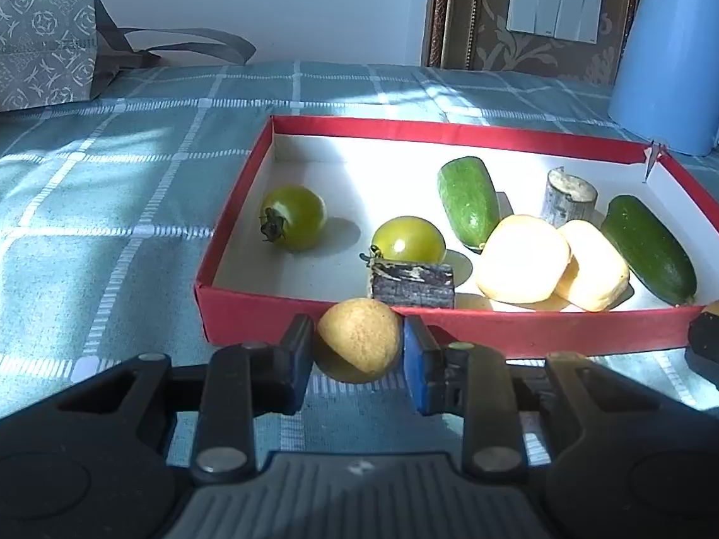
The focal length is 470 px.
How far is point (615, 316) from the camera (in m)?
0.172
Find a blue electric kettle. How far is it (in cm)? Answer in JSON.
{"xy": [674, 96], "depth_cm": 43.0}
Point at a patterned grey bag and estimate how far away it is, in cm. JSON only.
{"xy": [19, 50], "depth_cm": 38.0}
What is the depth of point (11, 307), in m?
0.186
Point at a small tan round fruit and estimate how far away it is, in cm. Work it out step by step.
Location: (359, 340)
Edge pixels: (357, 298), (357, 382)
Span in the image = 382 − 298 = 84 px
Real span ≈ 2.6 cm
Distance from the camera = focal length × real span / span in the image = 470 × 2.6 / 84 = 14.5 cm
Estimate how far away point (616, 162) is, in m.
0.342
